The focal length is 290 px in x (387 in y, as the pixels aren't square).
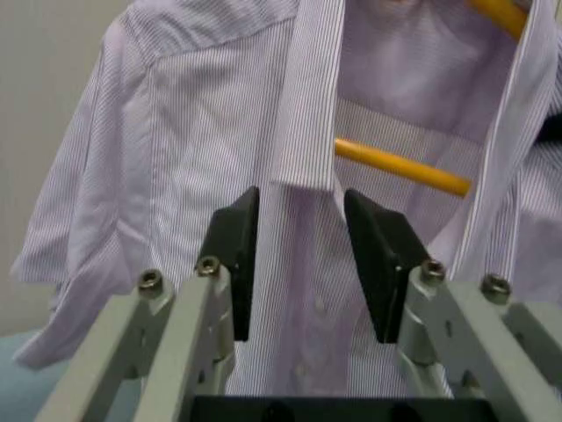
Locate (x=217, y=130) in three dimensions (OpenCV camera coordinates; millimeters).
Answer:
(-50, -51, 233)

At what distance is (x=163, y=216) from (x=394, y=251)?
0.664ft

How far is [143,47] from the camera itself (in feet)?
0.747

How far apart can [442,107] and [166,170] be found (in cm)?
22.4

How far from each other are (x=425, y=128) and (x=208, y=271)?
19.6 centimetres

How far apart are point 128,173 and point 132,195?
0.014m

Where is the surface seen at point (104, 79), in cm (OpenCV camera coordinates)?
(-13.9, -8.1, 22.7)

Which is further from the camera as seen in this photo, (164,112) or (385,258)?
(164,112)

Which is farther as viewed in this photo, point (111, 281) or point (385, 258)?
point (111, 281)

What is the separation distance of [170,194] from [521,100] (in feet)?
0.831

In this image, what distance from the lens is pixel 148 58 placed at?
22.9 centimetres

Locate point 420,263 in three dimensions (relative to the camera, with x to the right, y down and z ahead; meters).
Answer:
(0.050, 0.013, 0.099)

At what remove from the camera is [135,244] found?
0.251m

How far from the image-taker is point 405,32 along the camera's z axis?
0.677 feet

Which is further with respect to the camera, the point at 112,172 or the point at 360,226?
the point at 112,172

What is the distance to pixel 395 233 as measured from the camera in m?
0.111

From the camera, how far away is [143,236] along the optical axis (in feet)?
0.824

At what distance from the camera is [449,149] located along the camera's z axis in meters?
0.216

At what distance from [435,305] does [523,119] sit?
5.81 inches

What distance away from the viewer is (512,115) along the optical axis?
169 mm

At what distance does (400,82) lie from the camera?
0.695ft
